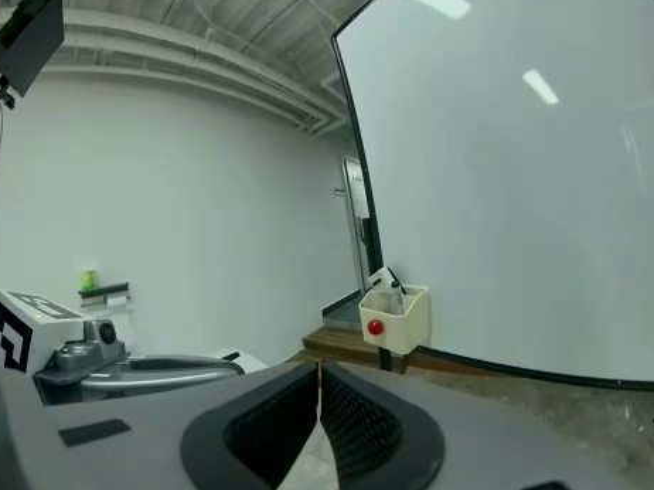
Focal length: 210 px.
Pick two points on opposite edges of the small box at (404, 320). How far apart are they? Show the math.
Real span ≈ 14.4 cm
Endpoints: (361, 320), (429, 320)
Span in the image = 429 - 361 = 68 px
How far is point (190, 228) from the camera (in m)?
1.399
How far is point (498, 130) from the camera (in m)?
0.255
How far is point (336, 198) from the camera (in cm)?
279.4
